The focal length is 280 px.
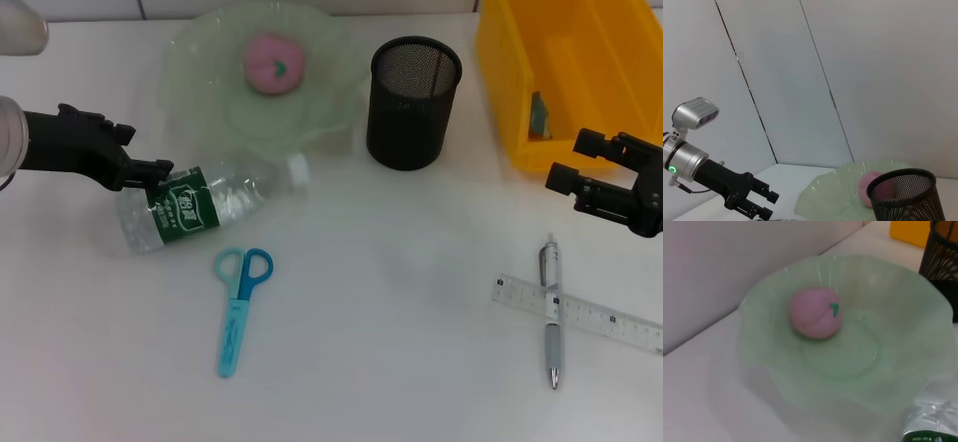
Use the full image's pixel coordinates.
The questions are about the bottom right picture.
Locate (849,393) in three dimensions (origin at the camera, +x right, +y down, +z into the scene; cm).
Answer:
(4.3, 6.2, 28.6)

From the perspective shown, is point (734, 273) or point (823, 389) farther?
point (734, 273)

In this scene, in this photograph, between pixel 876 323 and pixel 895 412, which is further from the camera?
pixel 876 323

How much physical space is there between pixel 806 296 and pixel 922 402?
0.522ft

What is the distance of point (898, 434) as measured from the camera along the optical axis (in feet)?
0.842

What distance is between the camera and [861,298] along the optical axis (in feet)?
1.190

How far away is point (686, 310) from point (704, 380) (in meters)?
0.084

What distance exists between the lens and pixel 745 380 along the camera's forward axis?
303mm

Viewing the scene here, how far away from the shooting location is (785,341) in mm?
334

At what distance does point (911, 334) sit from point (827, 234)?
22.4 centimetres

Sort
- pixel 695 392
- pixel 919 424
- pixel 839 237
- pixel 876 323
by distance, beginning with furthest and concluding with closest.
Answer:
pixel 839 237 → pixel 876 323 → pixel 695 392 → pixel 919 424

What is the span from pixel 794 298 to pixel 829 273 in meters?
0.073

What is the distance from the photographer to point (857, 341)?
33.2cm

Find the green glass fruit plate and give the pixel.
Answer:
[769,360]

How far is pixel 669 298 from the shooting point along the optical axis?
0.304m

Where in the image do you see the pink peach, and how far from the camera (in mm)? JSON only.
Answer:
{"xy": [816, 313], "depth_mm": 307}

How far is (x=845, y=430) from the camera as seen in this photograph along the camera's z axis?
26.0 centimetres

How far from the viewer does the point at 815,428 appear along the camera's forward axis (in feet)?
0.861

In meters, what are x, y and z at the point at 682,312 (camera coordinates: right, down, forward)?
(-0.143, -0.023, 0.325)
